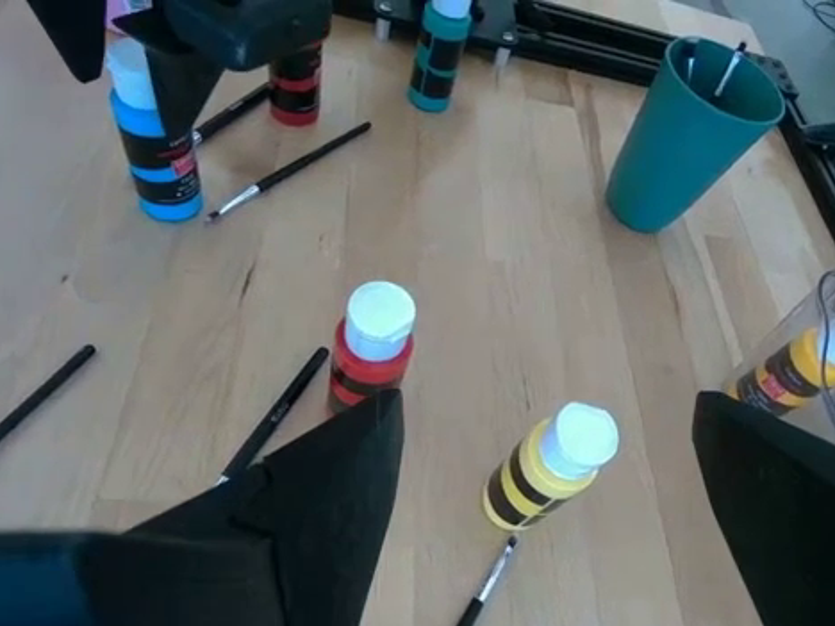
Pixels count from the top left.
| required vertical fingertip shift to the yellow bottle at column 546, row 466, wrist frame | Down by 86 millimetres. |
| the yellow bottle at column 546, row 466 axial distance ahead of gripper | 106 millimetres. |
